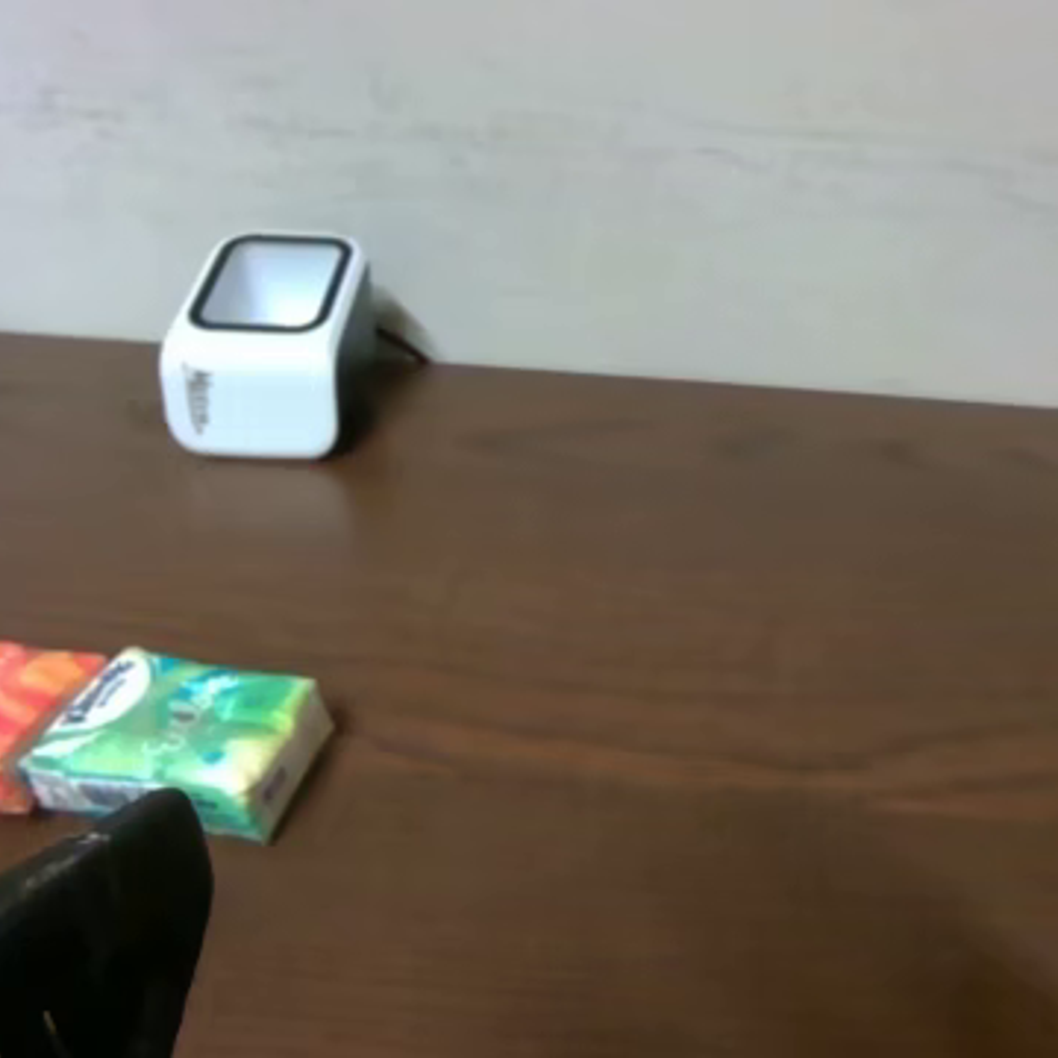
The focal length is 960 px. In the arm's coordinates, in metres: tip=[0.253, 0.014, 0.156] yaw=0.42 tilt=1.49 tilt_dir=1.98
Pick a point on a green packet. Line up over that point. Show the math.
Green packet: at (204, 730)
Spot straight below the gripper: below the picture
Offset right in the picture: about -0.139 m
Offset up in the picture: about 0.153 m
Picture right, in the arm's axes = (cos(yaw), sin(yaw)) = (cos(0.42), sin(0.42)) = (0.913, 0.408)
Picture up, in the arm's axes = (-sin(yaw), cos(yaw)) = (-0.408, 0.913)
Move = offset right * picture right + offset up * picture up = -0.139 * (0.913, 0.408) + 0.153 * (-0.408, 0.913) = (-0.189, 0.083) m
Target = tip + move = (0.253, 0.014) + (-0.189, 0.083) = (0.064, 0.097) m
Length of the move = sqrt((-0.189)^2 + 0.083^2) = 0.206 m
Lined up to begin with (within 0.02 m)? 0.206 >= 0.02, so no
